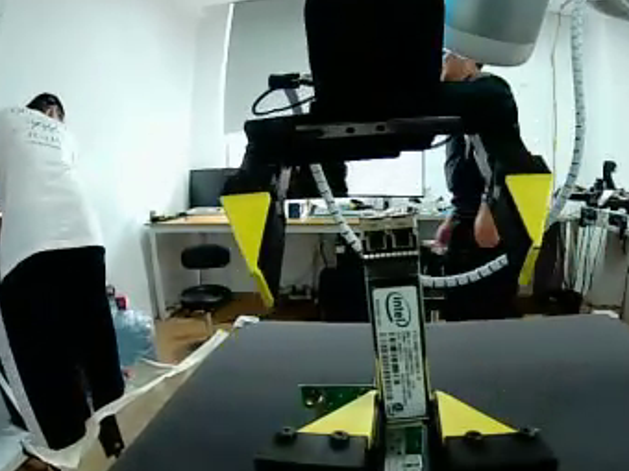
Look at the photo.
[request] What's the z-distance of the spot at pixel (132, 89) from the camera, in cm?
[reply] 242.5
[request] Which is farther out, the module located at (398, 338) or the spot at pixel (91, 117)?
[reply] spot at pixel (91, 117)
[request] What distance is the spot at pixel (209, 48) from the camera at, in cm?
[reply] 312.3
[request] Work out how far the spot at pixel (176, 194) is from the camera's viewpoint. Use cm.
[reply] 307.8
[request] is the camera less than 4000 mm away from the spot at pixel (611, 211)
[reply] Yes
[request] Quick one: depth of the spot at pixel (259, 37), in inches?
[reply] 118.3
